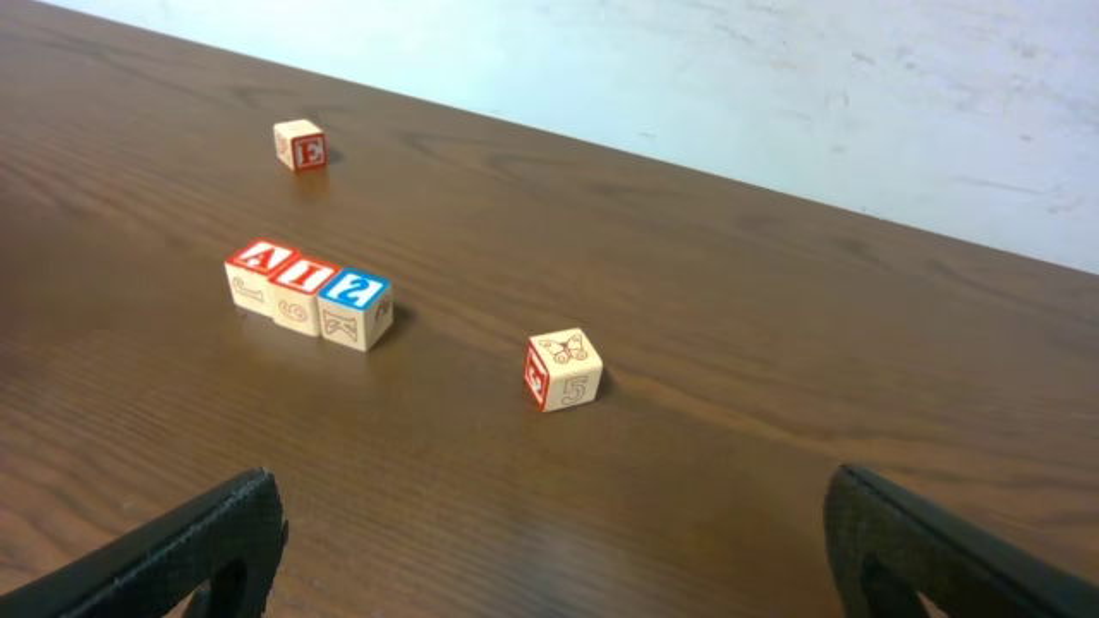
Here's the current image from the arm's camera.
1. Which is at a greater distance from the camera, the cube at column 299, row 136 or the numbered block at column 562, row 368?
cube
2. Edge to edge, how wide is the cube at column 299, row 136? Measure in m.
0.038
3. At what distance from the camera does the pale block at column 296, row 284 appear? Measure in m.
0.297
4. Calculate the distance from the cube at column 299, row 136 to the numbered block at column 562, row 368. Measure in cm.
31.0
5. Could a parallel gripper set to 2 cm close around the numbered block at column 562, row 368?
no
